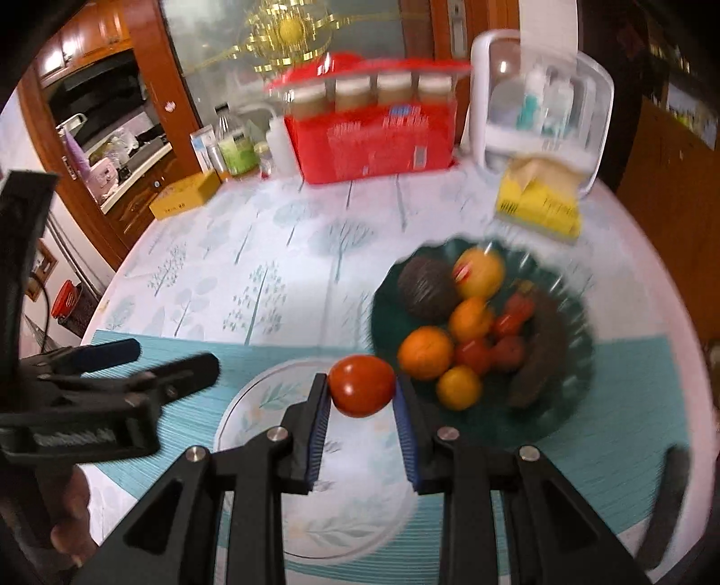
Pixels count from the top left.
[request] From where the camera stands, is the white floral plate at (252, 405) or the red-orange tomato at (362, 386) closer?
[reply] The nearer one is the red-orange tomato.
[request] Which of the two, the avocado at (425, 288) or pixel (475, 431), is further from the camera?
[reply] The more distant is the avocado at (425, 288).
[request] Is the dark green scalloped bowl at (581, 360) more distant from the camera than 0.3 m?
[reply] No
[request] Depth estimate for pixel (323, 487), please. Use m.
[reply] The depth is 0.195 m.
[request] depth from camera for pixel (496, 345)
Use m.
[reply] 0.218 m, roughly.
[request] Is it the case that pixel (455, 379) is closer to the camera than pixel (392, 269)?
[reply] Yes
